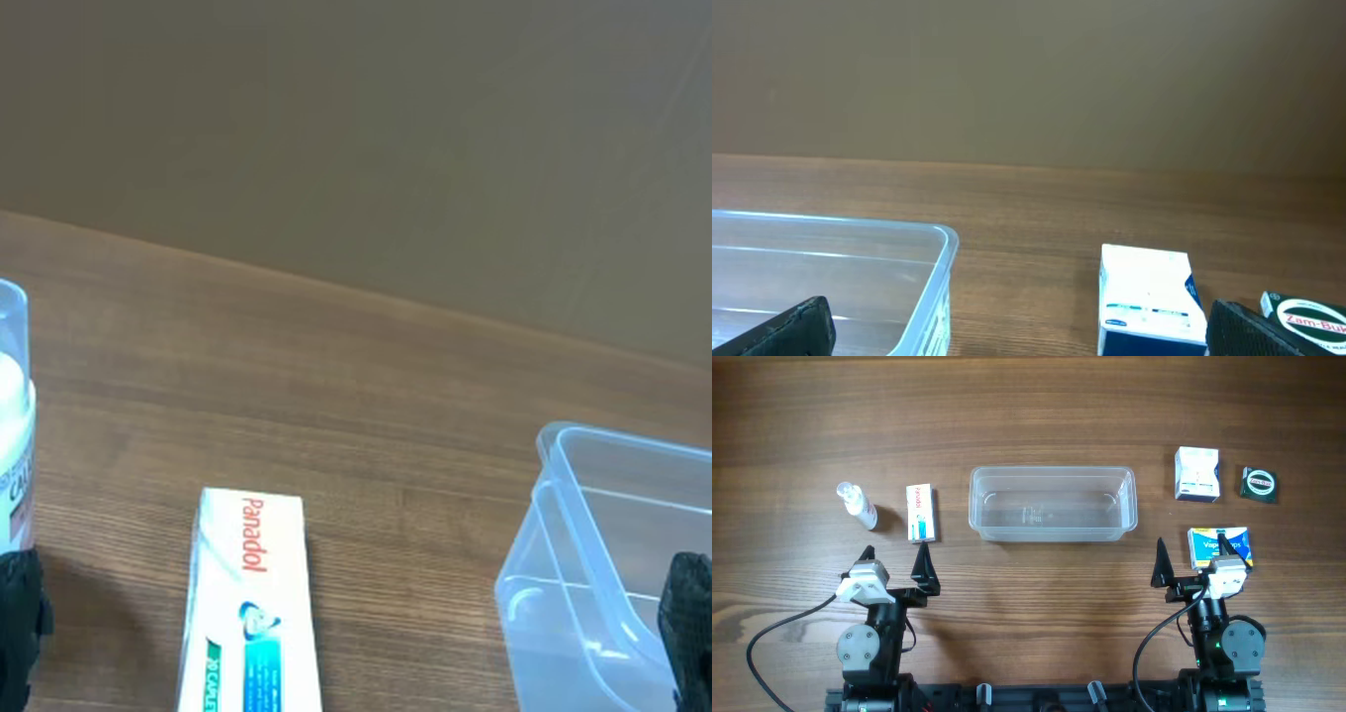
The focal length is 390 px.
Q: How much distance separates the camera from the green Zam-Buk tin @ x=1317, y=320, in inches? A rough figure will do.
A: About 12 inches
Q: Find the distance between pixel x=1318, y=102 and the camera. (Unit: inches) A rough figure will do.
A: About 22 inches
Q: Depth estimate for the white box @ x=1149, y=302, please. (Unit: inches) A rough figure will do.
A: About 12 inches
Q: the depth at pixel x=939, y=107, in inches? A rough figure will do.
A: About 23 inches
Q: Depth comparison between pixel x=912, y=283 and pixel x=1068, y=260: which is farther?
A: Pixel x=1068, y=260
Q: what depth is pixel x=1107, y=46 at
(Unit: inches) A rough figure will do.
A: About 21 inches
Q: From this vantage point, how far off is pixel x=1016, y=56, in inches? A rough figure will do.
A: About 22 inches
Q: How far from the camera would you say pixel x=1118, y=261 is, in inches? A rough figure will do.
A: About 14 inches
